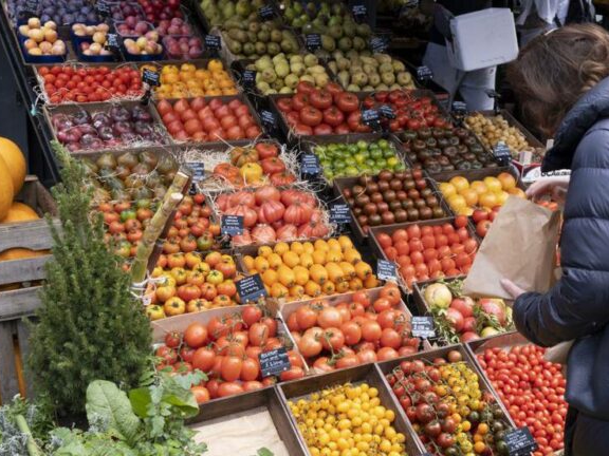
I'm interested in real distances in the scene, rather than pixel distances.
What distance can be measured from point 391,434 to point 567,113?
1.54 m

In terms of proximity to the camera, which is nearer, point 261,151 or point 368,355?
point 368,355

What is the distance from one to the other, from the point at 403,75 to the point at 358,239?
2024 millimetres

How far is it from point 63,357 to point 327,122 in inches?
121

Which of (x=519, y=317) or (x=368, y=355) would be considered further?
(x=368, y=355)

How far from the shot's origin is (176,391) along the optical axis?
2422mm

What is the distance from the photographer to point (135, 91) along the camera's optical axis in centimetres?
508

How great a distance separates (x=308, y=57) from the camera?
5.57 m

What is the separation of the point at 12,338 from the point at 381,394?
1683 millimetres

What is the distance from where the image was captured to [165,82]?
5206mm

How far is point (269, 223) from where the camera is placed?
4125 mm

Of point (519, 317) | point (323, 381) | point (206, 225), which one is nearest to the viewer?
point (519, 317)

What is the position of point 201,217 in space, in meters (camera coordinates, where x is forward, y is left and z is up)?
(3.99, 0.57, 0.06)

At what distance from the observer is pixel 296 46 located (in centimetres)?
578

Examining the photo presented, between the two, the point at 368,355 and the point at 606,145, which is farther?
the point at 368,355

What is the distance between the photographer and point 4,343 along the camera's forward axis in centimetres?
326

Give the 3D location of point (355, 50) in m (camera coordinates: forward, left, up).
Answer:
(5.89, -0.43, 1.48)

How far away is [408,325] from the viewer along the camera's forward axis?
3.44m

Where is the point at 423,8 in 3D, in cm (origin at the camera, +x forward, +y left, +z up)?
(599, -101, 186)

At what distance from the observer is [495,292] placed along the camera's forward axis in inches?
95.6

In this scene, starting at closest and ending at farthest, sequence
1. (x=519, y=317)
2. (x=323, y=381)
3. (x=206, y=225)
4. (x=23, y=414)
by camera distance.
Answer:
(x=519, y=317) < (x=23, y=414) < (x=323, y=381) < (x=206, y=225)

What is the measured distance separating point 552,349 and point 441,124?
338 centimetres

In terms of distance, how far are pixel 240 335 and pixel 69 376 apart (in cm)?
97
